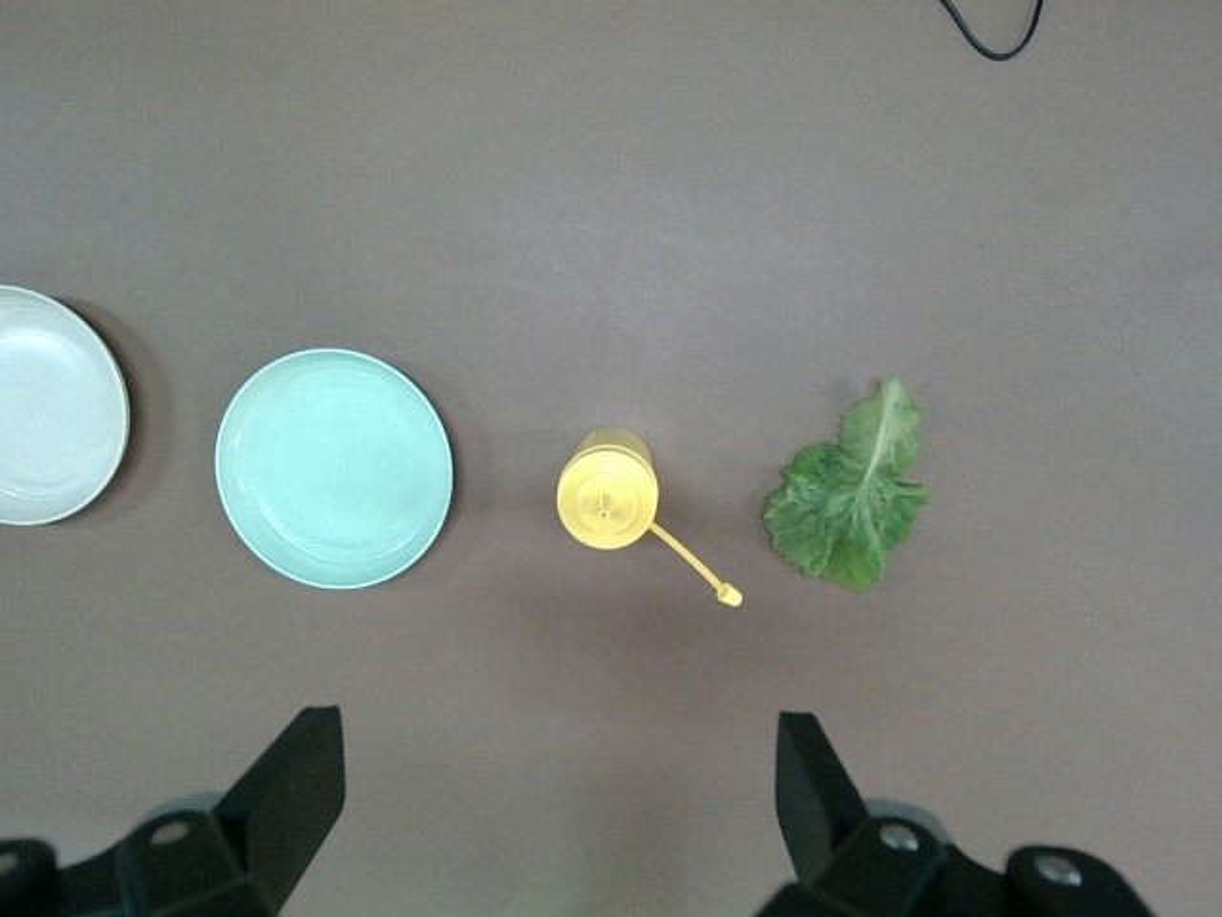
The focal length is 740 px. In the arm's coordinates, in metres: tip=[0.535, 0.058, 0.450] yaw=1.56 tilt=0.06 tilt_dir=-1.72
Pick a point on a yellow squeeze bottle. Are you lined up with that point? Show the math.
Yellow squeeze bottle: pixel (608, 488)
Going straight down, the gripper lands at: (619, 511)
Gap right in the picture ≈ -0.007 m
Gap up in the picture ≈ 0.014 m
Picture right, in the arm's axes = (cos(yaw), sin(yaw)) = (cos(1.56), sin(1.56)) = (0.011, 1.000)
Picture up, in the arm's axes = (-sin(yaw), cos(yaw)) = (-1.000, 0.011)
Move = gap right × picture right + gap up × picture up = -0.007 × (0.011, 1.000) + 0.014 × (-1.000, 0.011) = (-0.014, -0.007) m
New position = tip + move = (0.535, 0.058) + (-0.014, -0.007) = (0.521, 0.051) m
Length of the move = √((-0.014)² + (-0.007)²) = 0.016 m
Lined up (within 0.02 m)? 0.016 < 0.02, so yes
